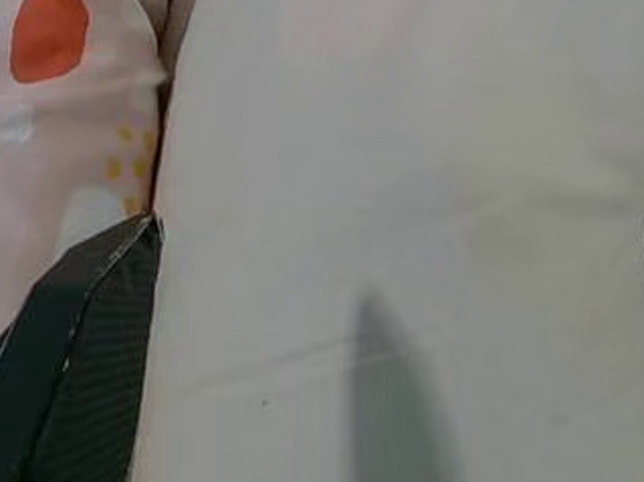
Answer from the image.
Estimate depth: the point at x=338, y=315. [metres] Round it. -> 0.18 m
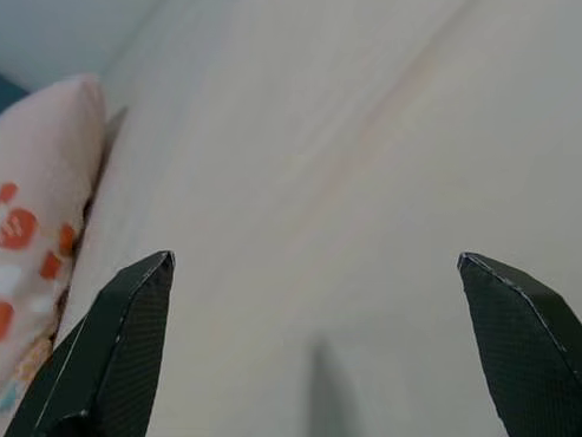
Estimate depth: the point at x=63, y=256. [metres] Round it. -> 0.51 m
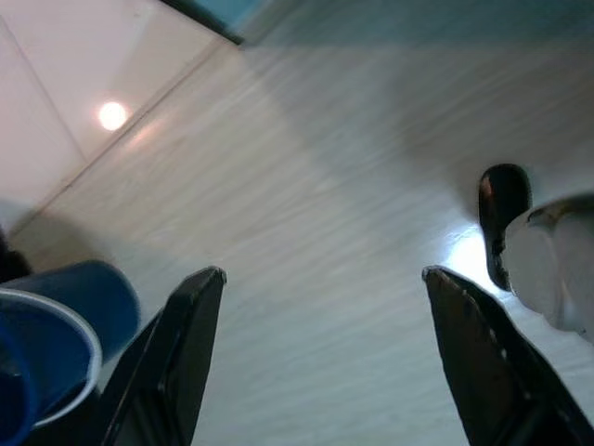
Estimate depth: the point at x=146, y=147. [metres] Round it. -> 0.76 m
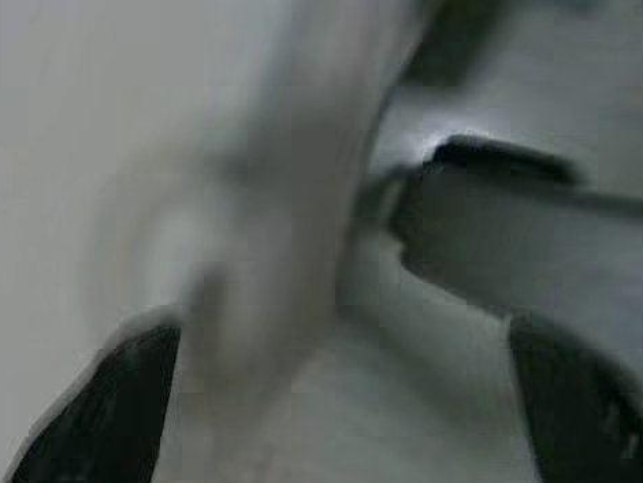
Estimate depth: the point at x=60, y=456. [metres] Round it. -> 0.07 m
